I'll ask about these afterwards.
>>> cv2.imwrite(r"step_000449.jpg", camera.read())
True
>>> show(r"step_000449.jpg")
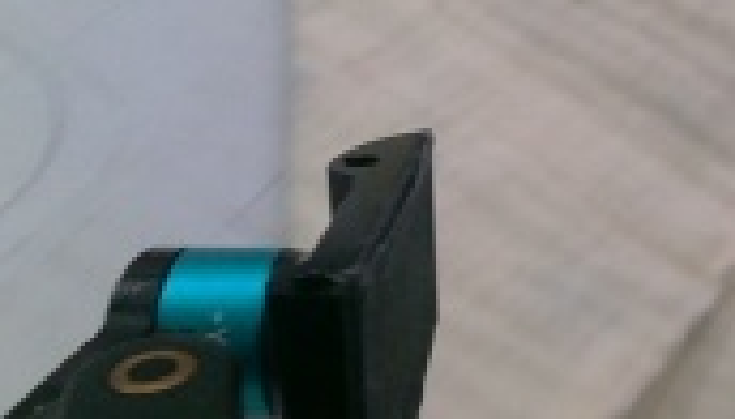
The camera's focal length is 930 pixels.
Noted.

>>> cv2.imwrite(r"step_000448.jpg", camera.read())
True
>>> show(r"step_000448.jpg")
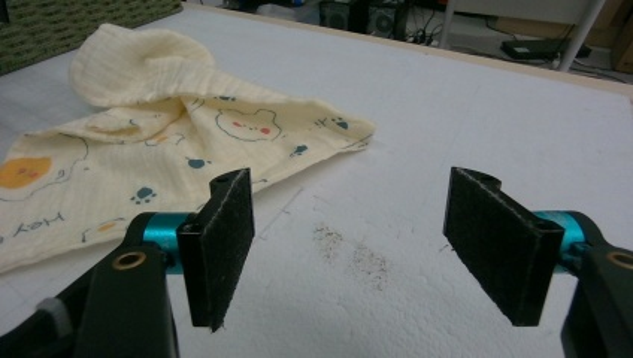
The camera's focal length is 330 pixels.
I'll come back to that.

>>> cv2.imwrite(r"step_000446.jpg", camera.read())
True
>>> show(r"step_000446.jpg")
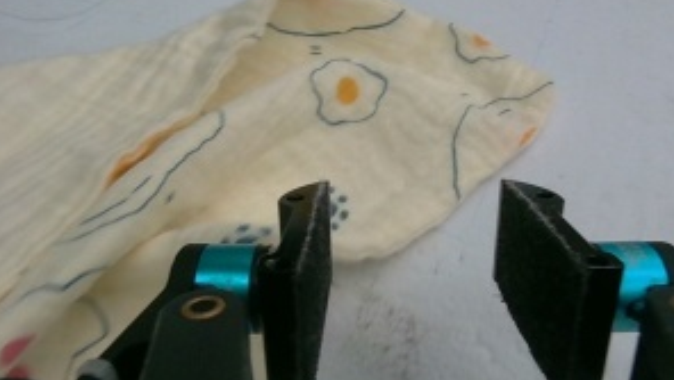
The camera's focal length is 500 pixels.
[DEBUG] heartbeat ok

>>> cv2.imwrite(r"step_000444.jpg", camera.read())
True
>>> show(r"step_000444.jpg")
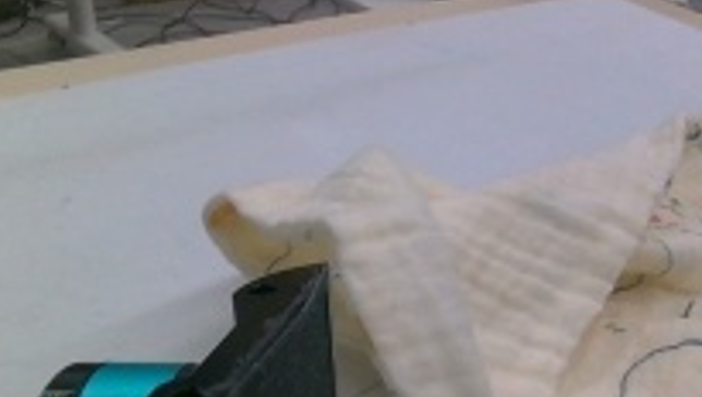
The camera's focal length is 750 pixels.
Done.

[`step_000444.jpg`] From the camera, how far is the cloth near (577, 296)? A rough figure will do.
Approx. 210 mm
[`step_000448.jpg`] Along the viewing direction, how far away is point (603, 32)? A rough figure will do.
Approx. 1778 mm
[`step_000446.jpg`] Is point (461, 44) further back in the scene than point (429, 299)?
Yes
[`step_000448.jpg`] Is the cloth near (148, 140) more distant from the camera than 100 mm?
Yes
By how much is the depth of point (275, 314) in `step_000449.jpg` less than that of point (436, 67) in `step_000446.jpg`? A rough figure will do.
137 mm
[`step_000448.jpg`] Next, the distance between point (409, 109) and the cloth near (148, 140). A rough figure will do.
Approx. 220 mm
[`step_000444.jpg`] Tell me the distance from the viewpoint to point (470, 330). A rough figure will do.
Approx. 170 mm
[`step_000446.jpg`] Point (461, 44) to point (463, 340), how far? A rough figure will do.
Approx. 133 mm
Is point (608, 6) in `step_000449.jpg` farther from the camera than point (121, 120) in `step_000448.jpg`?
No
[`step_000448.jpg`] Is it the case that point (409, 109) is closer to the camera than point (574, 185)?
No
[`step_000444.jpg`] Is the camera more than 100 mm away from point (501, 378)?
Yes
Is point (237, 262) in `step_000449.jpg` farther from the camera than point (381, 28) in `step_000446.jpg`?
No
